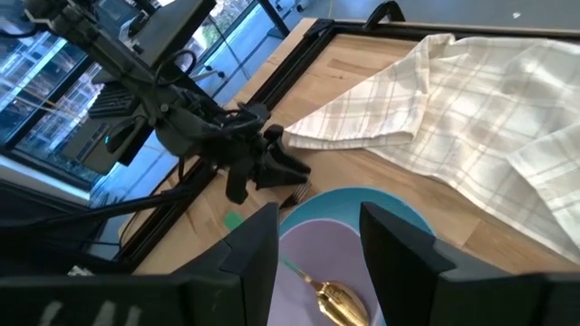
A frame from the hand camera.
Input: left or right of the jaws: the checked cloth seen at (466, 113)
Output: right
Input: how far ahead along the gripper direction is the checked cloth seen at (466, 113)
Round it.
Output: ~12 in
